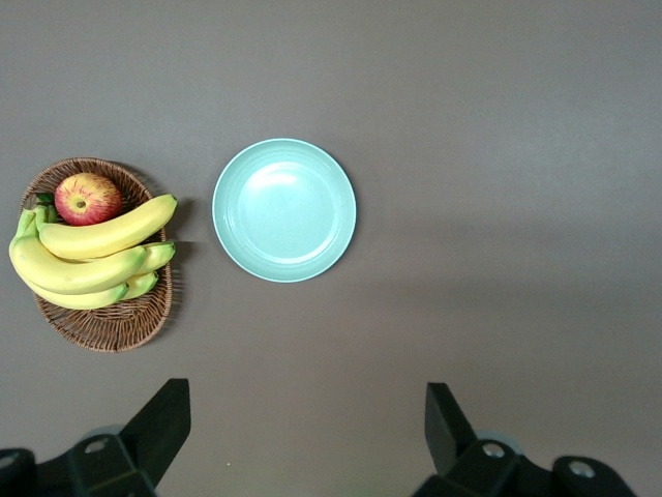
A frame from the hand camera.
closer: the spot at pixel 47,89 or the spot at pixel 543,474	spot at pixel 543,474
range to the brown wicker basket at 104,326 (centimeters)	59.9
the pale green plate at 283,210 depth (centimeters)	57.1
